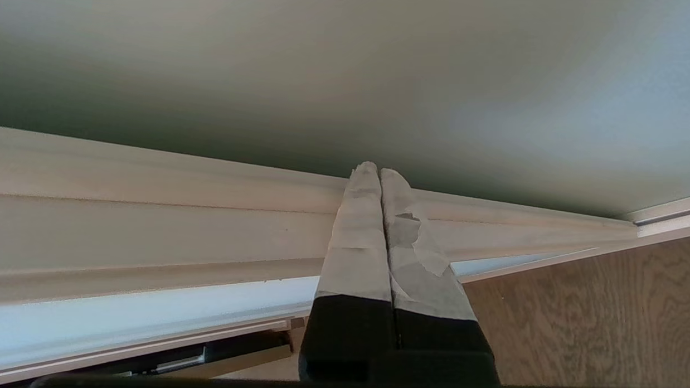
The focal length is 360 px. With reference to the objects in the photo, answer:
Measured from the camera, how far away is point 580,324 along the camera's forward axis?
0.706 metres

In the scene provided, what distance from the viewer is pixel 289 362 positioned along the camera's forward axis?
51.33 inches

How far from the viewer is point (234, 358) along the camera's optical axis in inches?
46.66

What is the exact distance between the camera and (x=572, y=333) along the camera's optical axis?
2.340 feet

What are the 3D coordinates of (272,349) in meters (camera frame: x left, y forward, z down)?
(0.261, 1.288, 0.562)

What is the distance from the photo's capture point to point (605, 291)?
0.683m

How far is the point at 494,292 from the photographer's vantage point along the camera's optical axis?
2.725ft

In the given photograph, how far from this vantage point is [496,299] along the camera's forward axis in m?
0.825

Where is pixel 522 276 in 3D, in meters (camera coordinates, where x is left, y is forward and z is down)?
(-0.394, 0.792, 0.182)

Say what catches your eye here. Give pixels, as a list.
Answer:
- frosted glass [341, 67]

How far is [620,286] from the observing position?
2.193 feet
